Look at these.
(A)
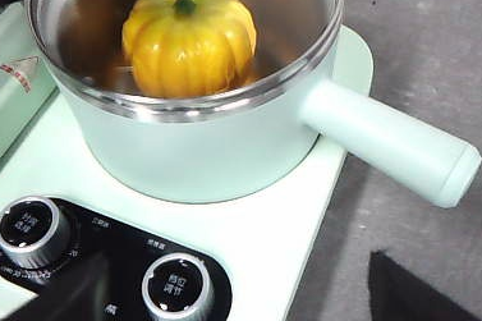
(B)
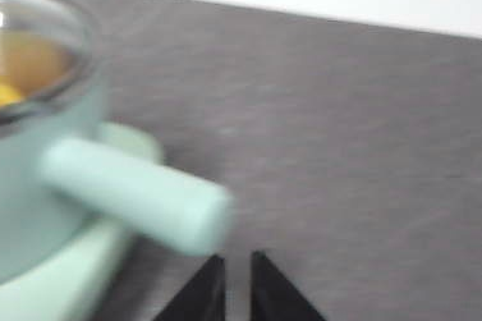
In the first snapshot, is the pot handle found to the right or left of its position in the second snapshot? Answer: Right
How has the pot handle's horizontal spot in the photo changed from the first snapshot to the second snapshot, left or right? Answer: Left
